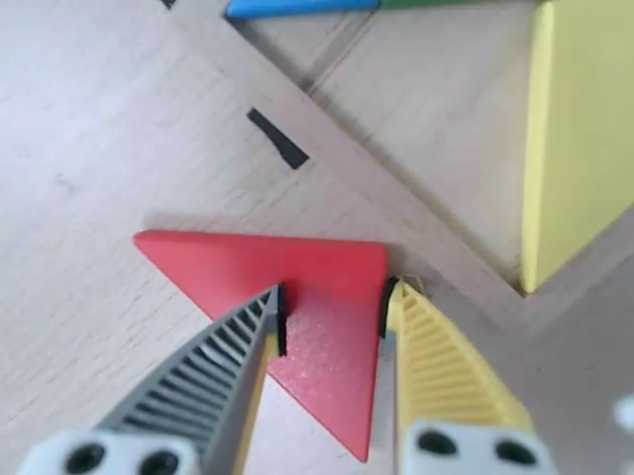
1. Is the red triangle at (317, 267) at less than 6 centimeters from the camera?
No.
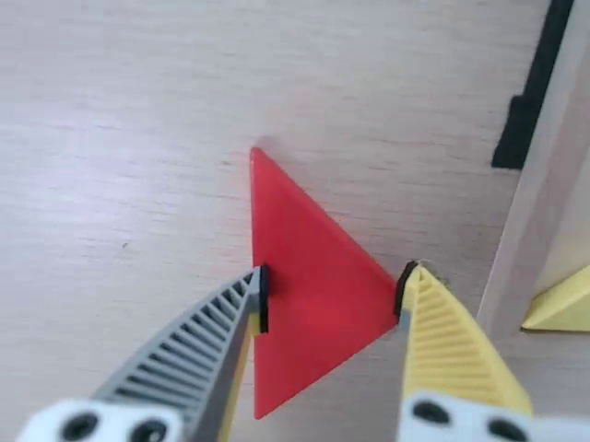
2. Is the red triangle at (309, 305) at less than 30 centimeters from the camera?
Yes.
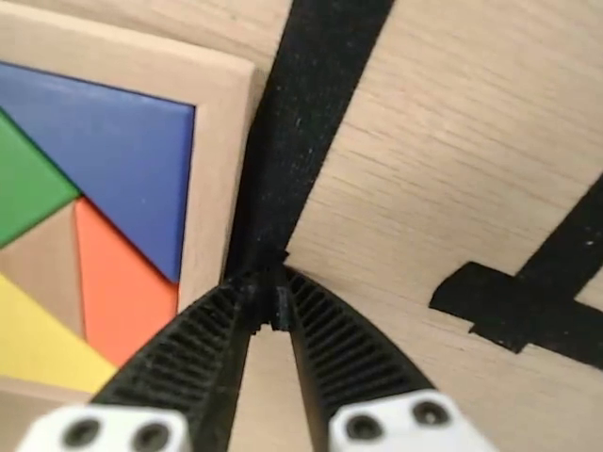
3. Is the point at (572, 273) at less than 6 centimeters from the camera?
No.
